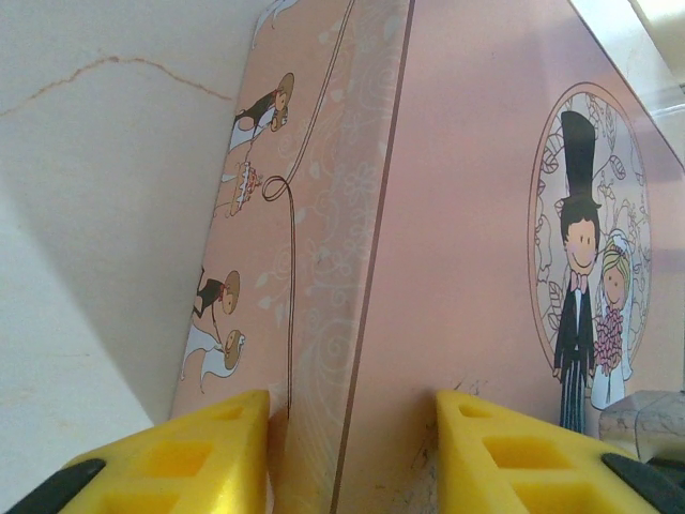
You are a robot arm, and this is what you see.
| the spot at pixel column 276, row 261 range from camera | 102 millimeters |
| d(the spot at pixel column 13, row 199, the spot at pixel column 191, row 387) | 71 millimeters |
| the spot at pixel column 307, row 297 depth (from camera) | 89 millimeters |
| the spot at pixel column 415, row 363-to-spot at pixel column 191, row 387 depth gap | 40 millimeters |
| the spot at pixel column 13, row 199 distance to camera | 112 millimeters |
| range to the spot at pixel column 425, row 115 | 93 millimeters |
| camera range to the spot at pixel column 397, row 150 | 87 millimeters |
